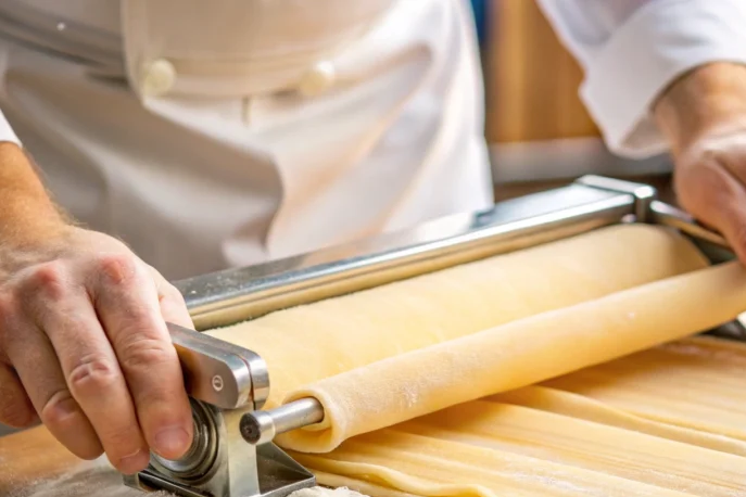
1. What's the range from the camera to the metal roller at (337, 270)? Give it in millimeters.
878mm.
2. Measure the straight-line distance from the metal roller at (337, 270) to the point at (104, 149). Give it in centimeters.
21.6cm.
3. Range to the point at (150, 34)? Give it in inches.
38.7in.
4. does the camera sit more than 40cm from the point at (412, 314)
Yep.
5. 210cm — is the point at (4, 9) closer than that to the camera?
Yep.
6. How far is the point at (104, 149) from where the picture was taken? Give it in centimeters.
102.4cm.
